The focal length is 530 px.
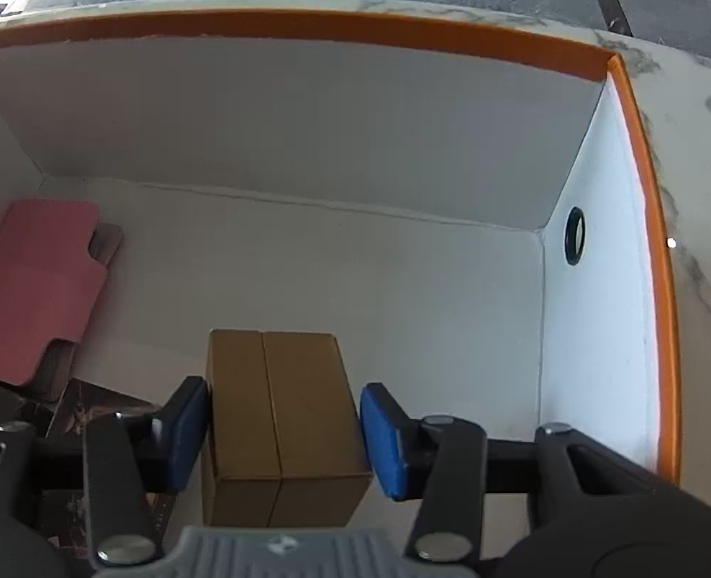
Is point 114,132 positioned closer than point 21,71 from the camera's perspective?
No

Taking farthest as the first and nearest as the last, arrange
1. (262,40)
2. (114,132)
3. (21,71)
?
(114,132)
(21,71)
(262,40)

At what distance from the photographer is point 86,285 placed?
8.72 inches

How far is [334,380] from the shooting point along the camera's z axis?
14.6cm

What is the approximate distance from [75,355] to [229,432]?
134mm

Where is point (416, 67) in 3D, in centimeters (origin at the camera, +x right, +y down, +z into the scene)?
(2.3, -7.6, 17.6)

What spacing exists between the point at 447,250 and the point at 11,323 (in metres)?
0.203

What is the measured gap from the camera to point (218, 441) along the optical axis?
122 millimetres

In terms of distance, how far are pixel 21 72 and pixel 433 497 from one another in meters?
0.238

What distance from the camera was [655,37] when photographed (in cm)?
92.7

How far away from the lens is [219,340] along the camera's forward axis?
0.147 m

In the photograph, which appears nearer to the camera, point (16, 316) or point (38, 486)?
point (38, 486)

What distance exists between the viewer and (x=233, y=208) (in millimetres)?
258

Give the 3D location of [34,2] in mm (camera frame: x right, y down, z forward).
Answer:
(-821, -755, 1086)

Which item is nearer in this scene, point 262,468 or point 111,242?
point 262,468

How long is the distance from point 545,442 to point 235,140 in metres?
0.185

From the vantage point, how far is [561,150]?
197mm

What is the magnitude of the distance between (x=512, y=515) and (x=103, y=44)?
0.237m

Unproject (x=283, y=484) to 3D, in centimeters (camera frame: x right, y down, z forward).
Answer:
(-1.6, 4.6, 12.0)

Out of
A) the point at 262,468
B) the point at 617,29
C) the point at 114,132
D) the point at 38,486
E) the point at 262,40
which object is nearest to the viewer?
the point at 38,486

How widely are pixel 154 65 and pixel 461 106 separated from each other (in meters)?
0.120

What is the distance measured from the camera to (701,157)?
0.276 m

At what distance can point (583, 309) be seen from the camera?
0.180 metres
